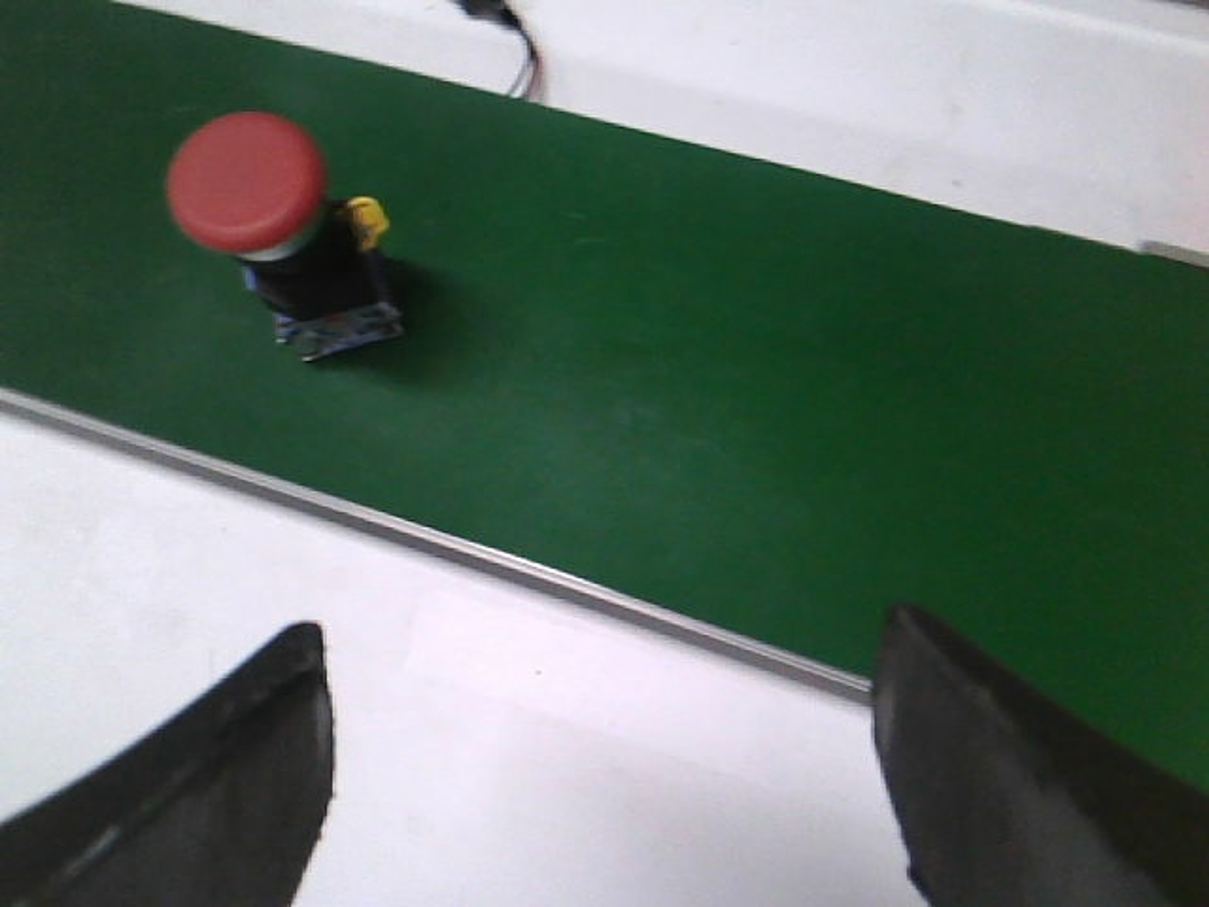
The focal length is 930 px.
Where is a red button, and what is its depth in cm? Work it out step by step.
Pixel: (246, 178)
Endpoints: (167, 193), (324, 171)
Size in the image = sqrt((324 - 167)^2 + (193 - 171)^2) = 159 px
Actual size: about 3.7 cm
Depth = focal length * actual size / size in the image = 930 * 3.7 / 159 = 21.6 cm
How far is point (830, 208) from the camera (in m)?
0.296
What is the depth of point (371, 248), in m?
0.266
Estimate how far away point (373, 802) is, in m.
0.315
